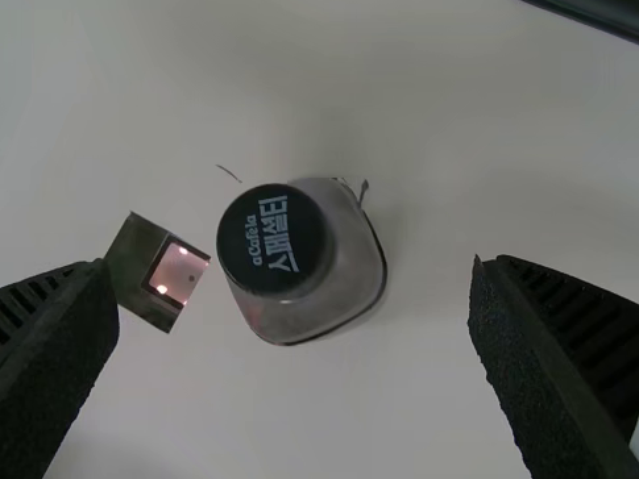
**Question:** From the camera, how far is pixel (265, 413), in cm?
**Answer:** 32.5 centimetres.

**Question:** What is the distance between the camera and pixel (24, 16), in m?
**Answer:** 0.412 metres.

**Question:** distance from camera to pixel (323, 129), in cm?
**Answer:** 35.4 centimetres.

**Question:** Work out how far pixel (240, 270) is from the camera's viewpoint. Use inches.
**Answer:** 6.7 inches.

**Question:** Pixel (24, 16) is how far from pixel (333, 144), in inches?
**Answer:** 10.9 inches.

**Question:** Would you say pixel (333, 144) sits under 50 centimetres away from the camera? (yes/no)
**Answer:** Yes.

